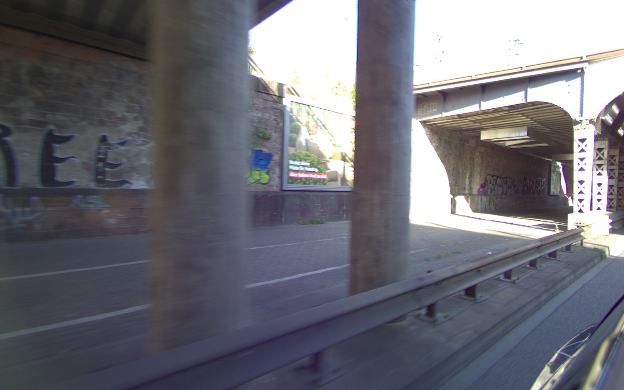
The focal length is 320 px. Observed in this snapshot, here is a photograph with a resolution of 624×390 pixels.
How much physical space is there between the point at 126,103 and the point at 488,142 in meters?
20.1

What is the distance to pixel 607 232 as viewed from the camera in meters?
10.7

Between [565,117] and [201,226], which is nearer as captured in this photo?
[201,226]

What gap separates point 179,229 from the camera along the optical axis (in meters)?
7.99

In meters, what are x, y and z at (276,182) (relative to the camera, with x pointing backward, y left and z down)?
(-10.00, 0.98, -0.27)

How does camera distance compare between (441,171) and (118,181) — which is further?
(441,171)

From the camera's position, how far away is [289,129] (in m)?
10.1

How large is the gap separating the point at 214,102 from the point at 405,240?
6.76 meters

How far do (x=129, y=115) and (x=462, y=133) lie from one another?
16.6 metres

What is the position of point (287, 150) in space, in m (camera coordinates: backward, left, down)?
(-10.04, 0.62, -1.23)

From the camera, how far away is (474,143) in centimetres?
1896

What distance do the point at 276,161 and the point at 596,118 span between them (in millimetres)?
10972

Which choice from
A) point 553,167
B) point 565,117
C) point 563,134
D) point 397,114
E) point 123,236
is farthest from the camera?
point 553,167

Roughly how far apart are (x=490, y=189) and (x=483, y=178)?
1426 millimetres

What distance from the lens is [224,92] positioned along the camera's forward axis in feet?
6.50

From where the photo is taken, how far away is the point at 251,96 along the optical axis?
2357 mm

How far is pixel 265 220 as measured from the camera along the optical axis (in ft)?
31.5

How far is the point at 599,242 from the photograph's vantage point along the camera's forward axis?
28.6 ft

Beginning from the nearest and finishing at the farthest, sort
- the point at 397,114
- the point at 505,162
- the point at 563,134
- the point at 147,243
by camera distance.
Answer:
1. the point at 397,114
2. the point at 147,243
3. the point at 563,134
4. the point at 505,162

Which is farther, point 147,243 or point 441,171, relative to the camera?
point 441,171

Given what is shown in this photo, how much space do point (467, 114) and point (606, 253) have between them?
25.5 feet

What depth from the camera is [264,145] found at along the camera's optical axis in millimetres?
9680

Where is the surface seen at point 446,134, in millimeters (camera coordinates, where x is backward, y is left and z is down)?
(-16681, -7158, -2835)
